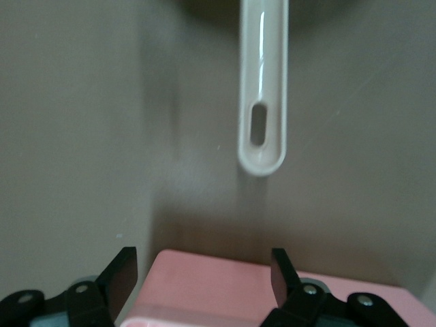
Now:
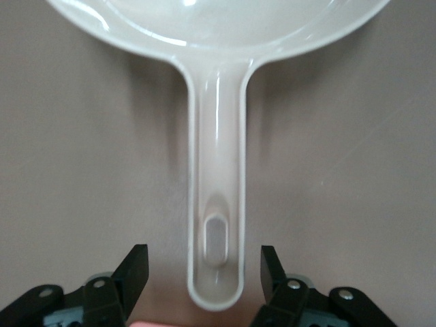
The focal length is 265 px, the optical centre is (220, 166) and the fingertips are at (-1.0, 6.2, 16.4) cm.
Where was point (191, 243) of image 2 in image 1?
[242, 120]
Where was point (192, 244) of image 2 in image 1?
[243, 121]
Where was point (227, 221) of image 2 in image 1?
[268, 108]
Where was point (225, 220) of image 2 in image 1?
[267, 106]
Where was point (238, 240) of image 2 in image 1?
[279, 122]
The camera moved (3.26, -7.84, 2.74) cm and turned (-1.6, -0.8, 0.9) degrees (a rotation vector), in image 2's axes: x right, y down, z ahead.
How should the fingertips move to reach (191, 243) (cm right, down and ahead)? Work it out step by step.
In image 1: (242, 120)
Lens distortion: small
Corrected for the turn = (242, 120) rotated by (1.6, 0.8, -0.9) degrees = (245, 112)
Parallax in y = 112 - 243 = -131 px
Pixels from centre = 112 - 166 = -54 px
Depth = (focal length * move down - pixels from centre * move ahead) / parallax = (265 * (-7.84) - (-54) * 2.74) / (-131) = (-2077.6 - (-147.96)) / (-131) = -1929.64 / (-131) = 14.7 cm
Right of the camera = (x - centre x) * depth / focal length = (191 - 220) * 14.7 / 265 = -1.6 cm
Down from the camera = (y - centre y) * depth / focal length = (243 - 166) * 14.7 / 265 = 4.3 cm
Offset = (right, down, depth) - fingertips = (-1.6, 4.3, 14.7) - (-1.0, 6.2, 16.4) = (-0.6, -1.9, -1.7) cm
Between the fingers? no
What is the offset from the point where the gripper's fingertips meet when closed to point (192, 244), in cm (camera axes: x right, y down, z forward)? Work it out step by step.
In image 1: (243, 121)
Lens distortion: small
Corrected for the turn = (243, 121) rotated by (1.6, 0.8, -0.9) degrees = (246, 113)
Parallax in y = 113 - 244 = -131 px
Pixels from centre = 113 - 166 = -53 px
Depth = (focal length * move down - pixels from centre * move ahead) / parallax = (265 * (-7.84) - (-53) * 2.74) / (-131) = (-2077.6 - (-145.22)) / (-131) = -1932.38 / (-131) = 14.8 cm
Right of the camera = (x - centre x) * depth / focal length = (192 - 220) * 14.8 / 265 = -1.6 cm
Down from the camera = (y - centre y) * depth / focal length = (244 - 166) * 14.8 / 265 = 4.4 cm
Offset = (right, down, depth) - fingertips = (-1.6, 4.4, 14.8) - (-1.0, 6.2, 16.4) = (-0.6, -1.8, -1.6) cm
Between the fingers? no
